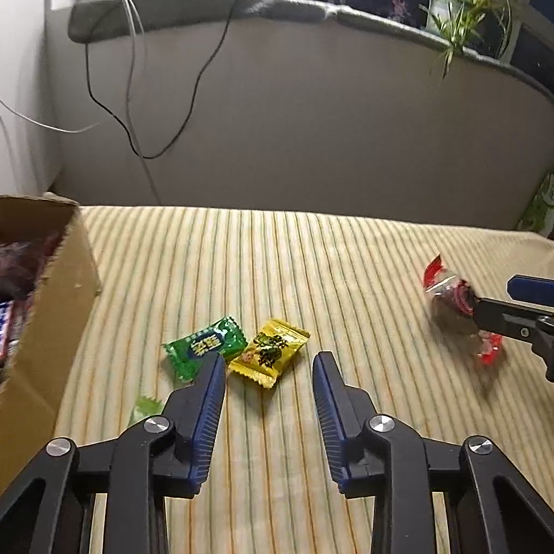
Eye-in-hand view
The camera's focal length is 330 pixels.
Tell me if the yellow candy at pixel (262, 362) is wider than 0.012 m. Yes
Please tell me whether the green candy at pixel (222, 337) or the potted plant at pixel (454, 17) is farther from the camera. Between the potted plant at pixel (454, 17) and the green candy at pixel (222, 337), the one that lies farther from the camera is the potted plant.
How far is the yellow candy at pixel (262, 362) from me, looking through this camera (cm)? The yellow candy at pixel (262, 362) has a depth from the camera of 17.4 cm.
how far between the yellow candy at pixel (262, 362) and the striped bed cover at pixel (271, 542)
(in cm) As the crow flies, the yellow candy at pixel (262, 362) to the striped bed cover at pixel (271, 542) is 9.6 cm.
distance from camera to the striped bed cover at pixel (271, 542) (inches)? The striped bed cover at pixel (271, 542) sits 4.5 in from the camera.
